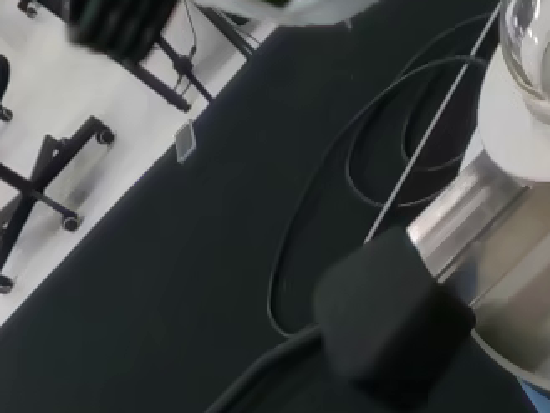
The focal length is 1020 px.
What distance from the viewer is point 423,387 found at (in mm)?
242

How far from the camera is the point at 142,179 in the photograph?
802 millimetres

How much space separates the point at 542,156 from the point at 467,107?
0.955 ft

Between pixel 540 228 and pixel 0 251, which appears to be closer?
pixel 540 228

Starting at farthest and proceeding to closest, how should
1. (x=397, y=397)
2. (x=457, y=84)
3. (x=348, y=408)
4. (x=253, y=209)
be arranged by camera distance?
(x=253, y=209), (x=457, y=84), (x=348, y=408), (x=397, y=397)

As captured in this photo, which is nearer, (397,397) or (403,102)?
(397,397)

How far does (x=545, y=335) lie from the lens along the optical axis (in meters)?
0.24

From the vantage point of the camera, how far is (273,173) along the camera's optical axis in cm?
64.0

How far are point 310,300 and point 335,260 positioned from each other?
25 millimetres

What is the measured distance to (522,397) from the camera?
37.2 centimetres

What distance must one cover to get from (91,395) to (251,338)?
14.9 cm

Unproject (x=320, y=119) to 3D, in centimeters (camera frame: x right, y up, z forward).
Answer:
(2.8, 5.4, 63.6)

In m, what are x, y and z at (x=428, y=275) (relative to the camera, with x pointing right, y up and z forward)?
(0.036, -0.016, 0.237)

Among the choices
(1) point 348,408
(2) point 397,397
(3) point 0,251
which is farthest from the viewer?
(3) point 0,251

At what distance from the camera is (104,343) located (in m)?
0.67

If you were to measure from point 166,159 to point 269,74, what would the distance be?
111 millimetres

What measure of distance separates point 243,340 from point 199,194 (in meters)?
0.18

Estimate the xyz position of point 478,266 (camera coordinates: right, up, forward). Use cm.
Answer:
(4.9, -1.5, 24.4)

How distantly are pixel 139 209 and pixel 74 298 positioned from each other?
0.08 metres

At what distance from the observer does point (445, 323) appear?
23.7 cm

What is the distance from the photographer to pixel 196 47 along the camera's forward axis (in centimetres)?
310.6

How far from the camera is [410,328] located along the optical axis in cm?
23.5

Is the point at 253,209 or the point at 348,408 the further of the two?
the point at 253,209
